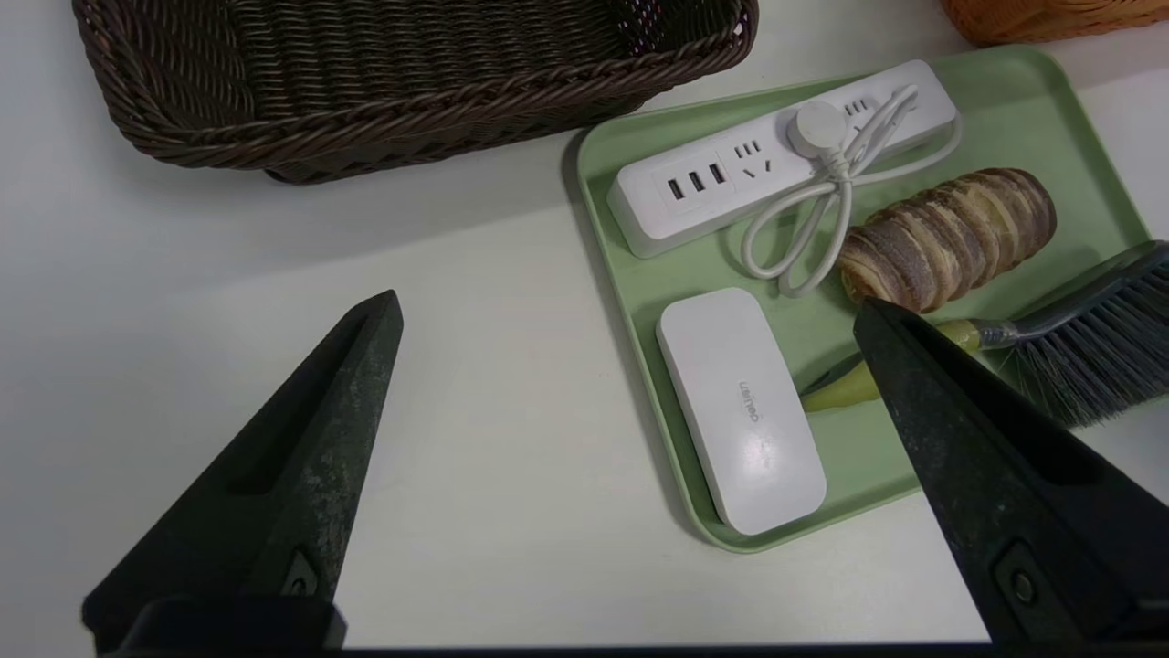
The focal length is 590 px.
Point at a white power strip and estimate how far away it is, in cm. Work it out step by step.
Pixel: (704, 184)
Opposite edges: (766, 115), (795, 187)
Size in pixels = √((795 - 766)² + (187 - 115)²) = 78 px
Real size ≈ 4.8 cm
Distance from the camera = focal length · real size / size in pixels = 590 · 4.8 / 78 = 36.3 cm
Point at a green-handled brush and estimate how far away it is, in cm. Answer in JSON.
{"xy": [1090, 344], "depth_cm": 35.0}
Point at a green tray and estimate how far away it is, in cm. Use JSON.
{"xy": [1028, 129], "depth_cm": 42.5}
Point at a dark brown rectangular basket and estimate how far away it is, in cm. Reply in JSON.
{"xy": [314, 90], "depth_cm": 34.2}
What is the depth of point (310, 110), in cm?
33.9
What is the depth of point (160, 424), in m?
0.301
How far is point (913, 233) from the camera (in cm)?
34.2
